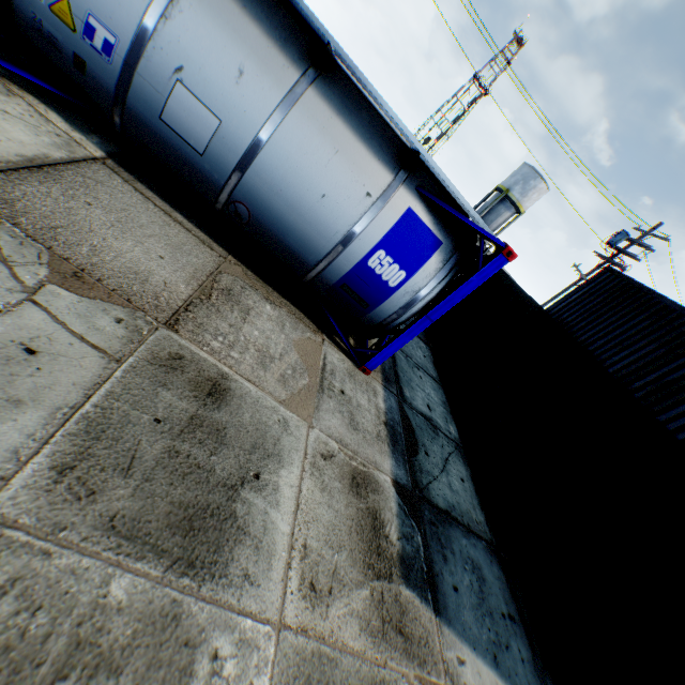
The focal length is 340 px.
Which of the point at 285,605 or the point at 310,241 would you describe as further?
the point at 310,241

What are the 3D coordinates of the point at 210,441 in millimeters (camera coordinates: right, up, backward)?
(-1164, -872, -3016)

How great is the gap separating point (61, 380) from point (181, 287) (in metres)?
1.83

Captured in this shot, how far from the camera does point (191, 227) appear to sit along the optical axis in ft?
16.5

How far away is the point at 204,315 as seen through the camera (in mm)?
4027

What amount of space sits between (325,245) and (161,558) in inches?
158

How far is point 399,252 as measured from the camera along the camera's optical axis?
497 centimetres

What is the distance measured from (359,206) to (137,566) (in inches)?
172

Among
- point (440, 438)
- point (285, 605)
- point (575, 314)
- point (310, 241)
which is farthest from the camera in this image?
point (575, 314)

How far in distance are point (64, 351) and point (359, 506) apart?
10.4 feet

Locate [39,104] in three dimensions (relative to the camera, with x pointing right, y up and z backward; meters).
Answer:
(-3.82, 3.00, -4.31)

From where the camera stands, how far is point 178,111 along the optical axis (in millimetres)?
4125

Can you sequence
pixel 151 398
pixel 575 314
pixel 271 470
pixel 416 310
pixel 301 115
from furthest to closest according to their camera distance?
pixel 575 314, pixel 416 310, pixel 301 115, pixel 271 470, pixel 151 398

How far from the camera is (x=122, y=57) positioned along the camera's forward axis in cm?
386

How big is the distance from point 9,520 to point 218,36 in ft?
15.7

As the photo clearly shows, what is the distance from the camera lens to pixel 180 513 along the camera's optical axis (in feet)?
8.11

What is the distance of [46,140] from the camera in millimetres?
3980

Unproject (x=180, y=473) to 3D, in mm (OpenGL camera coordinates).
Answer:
(-1255, -1015, -2650)

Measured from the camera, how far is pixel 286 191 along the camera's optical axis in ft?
14.9

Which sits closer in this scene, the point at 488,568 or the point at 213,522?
the point at 213,522

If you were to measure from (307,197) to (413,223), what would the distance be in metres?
1.52

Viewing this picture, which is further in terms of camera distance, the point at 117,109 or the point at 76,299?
the point at 117,109

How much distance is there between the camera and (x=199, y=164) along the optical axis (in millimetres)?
4492
